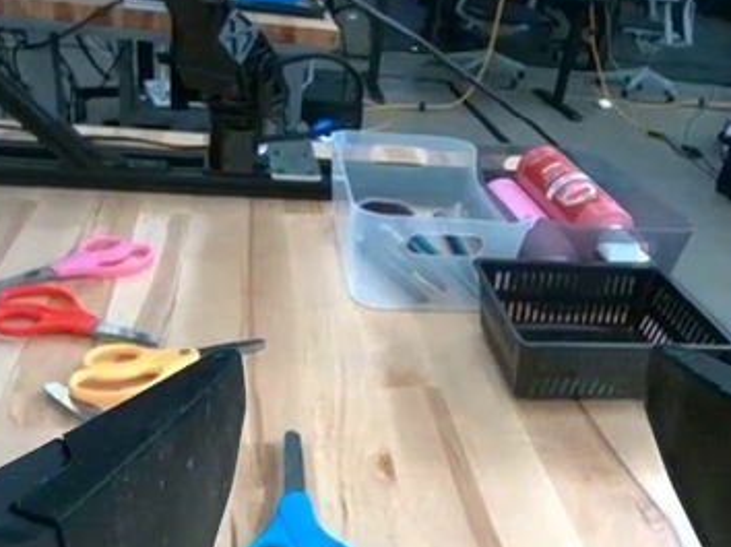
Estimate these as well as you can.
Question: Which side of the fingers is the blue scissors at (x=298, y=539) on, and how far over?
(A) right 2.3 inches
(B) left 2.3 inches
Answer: B

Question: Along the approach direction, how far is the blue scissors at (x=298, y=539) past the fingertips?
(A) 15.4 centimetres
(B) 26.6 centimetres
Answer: A

